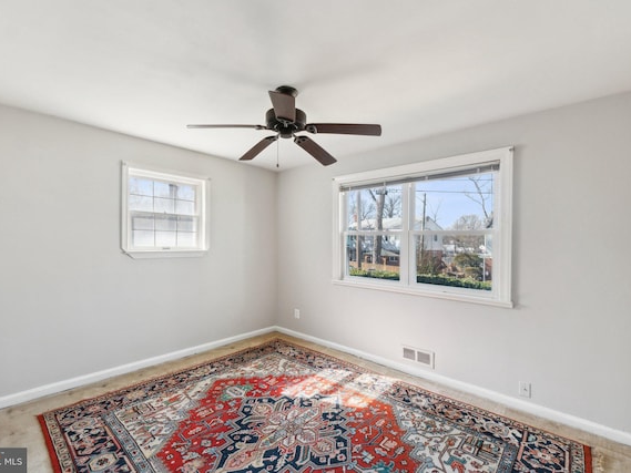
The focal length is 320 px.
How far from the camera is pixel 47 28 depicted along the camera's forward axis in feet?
5.24

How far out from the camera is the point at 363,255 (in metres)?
3.87

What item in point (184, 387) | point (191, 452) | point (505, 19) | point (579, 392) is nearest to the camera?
point (505, 19)

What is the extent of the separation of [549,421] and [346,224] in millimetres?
2602

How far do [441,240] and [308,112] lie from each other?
1820 mm

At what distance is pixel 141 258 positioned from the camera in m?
3.30

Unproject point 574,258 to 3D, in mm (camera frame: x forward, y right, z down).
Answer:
(2485, 1970, 169)

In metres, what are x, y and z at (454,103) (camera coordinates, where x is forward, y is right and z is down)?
(2.51, 1.08, -1.04)

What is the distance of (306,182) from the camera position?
4361mm

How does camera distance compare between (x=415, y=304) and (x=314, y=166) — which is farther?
(x=314, y=166)

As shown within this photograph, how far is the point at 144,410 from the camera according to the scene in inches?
98.1

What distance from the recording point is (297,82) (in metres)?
2.17

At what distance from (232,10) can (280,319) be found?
3989 millimetres

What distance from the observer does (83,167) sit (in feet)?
9.51

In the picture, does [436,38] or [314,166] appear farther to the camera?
[314,166]

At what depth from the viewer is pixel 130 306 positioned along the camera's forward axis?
322cm

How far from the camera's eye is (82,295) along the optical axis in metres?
2.89

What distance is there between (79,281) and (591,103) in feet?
14.7

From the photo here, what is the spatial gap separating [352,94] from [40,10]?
5.97 feet

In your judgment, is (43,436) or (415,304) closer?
(43,436)

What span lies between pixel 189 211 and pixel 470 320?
3.29 metres

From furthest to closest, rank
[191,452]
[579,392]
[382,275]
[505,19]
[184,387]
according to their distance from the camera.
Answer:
1. [382,275]
2. [184,387]
3. [579,392]
4. [191,452]
5. [505,19]

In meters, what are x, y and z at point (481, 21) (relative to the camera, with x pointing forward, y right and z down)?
(1.61, 0.82, -1.07)
